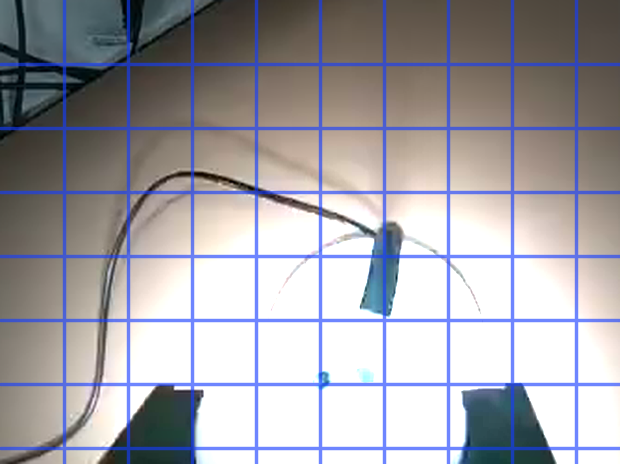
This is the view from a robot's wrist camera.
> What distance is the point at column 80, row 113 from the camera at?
53.5 cm.
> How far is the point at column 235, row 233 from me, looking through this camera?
50.1 cm.
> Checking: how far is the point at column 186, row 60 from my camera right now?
53.3 cm.
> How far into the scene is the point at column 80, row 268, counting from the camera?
51.1 cm.
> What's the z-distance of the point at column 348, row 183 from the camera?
49.8 cm.
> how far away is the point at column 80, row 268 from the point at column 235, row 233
10.9 cm.
